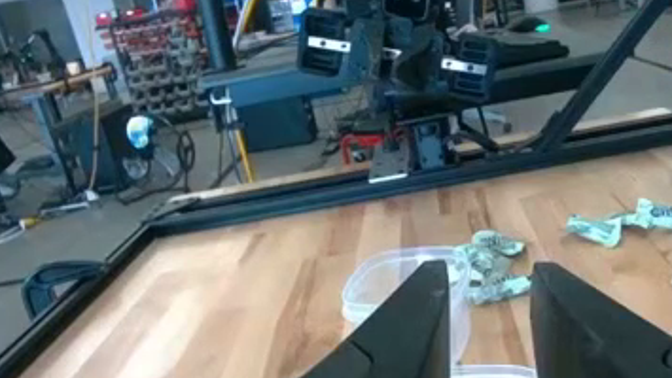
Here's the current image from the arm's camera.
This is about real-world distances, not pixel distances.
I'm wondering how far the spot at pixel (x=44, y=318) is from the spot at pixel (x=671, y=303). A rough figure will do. 434 mm
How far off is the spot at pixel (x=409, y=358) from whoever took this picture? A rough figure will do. 69 mm
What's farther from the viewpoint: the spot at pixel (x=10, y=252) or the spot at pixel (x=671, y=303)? the spot at pixel (x=10, y=252)
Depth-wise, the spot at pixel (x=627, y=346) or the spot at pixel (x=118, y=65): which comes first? the spot at pixel (x=627, y=346)
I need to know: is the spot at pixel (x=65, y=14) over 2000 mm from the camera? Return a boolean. true
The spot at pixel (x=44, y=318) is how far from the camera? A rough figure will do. 489 mm
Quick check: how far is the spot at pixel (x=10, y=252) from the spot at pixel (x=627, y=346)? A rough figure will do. 3169 mm
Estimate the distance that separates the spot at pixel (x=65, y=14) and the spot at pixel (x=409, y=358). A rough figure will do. 4060 mm
